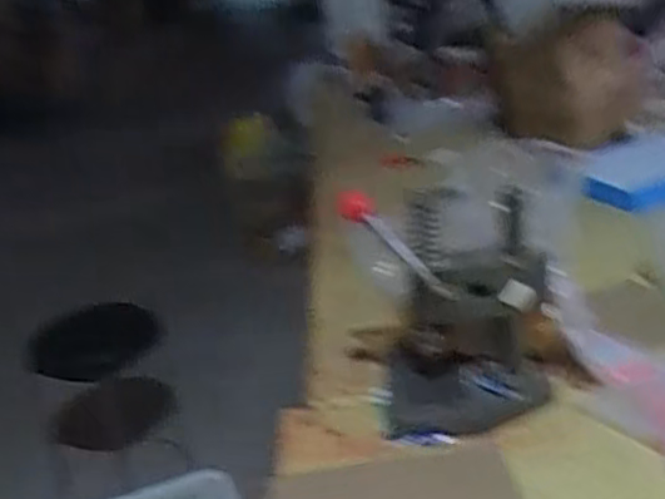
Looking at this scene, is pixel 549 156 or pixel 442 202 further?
pixel 549 156

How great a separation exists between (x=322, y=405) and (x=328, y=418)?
2.0cm

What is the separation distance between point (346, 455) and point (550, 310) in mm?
338

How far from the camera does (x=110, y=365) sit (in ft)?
6.29

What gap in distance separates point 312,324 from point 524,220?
18.79 inches

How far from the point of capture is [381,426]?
1.11m

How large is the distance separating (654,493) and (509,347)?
0.27 m

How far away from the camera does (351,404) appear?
3.748 ft

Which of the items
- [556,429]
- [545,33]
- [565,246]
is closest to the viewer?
[556,429]

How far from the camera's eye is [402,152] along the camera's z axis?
9.038ft

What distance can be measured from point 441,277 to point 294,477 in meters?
0.32

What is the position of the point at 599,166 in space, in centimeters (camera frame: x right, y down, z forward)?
(71.9, -22.4, 211.1)

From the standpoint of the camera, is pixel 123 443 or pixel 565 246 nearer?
pixel 565 246

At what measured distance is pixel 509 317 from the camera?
106.6 centimetres

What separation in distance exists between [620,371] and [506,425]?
178 millimetres

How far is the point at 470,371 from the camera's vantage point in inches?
43.49

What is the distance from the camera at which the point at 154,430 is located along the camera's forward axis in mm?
2650

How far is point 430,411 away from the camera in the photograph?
3.563 ft

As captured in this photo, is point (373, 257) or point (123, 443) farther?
point (123, 443)

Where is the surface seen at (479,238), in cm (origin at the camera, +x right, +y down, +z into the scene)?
(20.9, -1.5, 112.1)

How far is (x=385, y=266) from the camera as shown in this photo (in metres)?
1.13

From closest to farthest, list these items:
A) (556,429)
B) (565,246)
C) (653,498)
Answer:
(653,498)
(556,429)
(565,246)

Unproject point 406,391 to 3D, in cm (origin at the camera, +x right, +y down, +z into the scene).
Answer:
(10.5, 20.3, 112.0)
